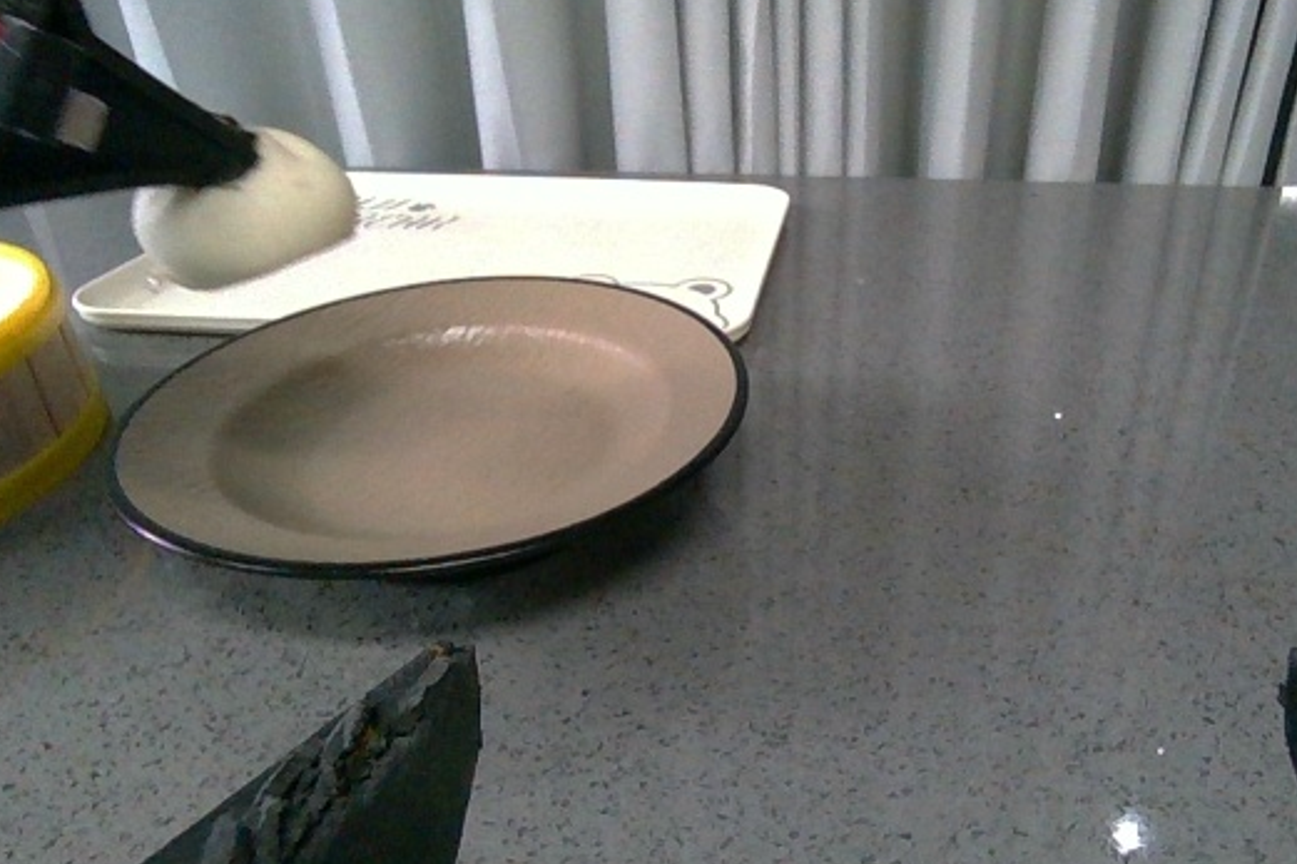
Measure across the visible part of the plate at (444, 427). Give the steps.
Physical size ≈ 21.3 cm
Edges: (113, 469), (745, 390)
Apparent size = sqrt((745 - 113)^2 + (469 - 390)^2) = 637 px
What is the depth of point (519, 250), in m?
0.637
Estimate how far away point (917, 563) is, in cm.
35.9
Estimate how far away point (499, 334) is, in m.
0.451
